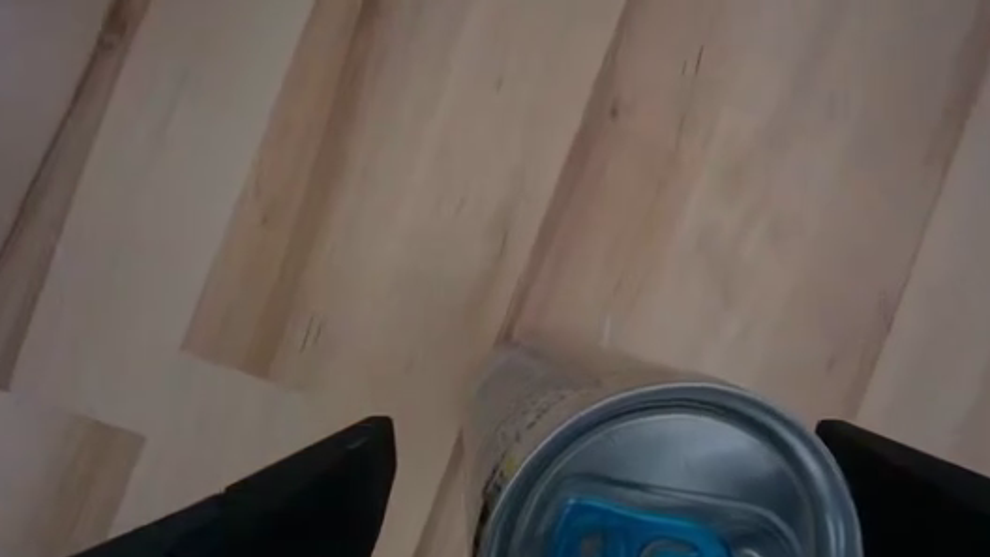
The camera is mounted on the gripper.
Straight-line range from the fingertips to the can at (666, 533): 30 mm.
